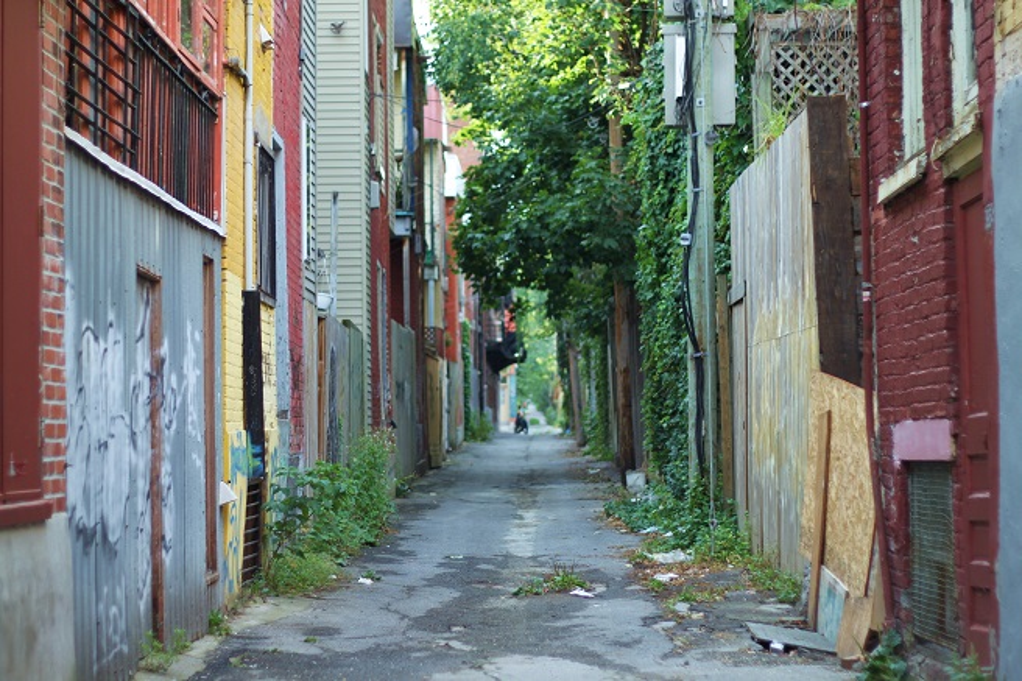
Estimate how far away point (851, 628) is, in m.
8.406
